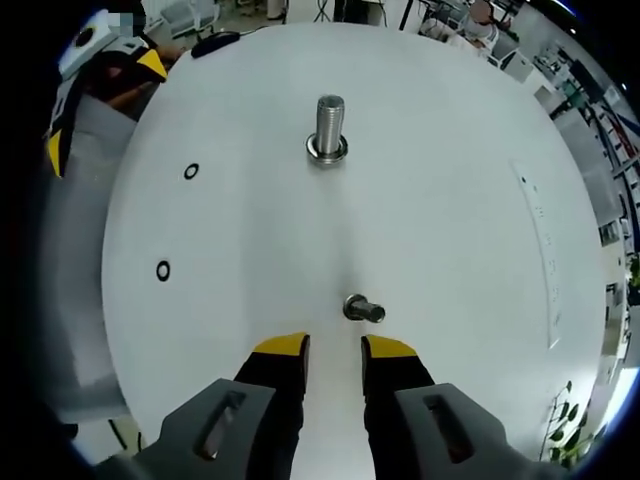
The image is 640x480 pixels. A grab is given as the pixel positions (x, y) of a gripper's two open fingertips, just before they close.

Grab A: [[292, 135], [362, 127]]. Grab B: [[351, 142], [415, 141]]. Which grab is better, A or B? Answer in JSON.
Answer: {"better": "A", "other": "misses"}

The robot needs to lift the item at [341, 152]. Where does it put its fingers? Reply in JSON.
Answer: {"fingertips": [[302, 129], [355, 133]]}

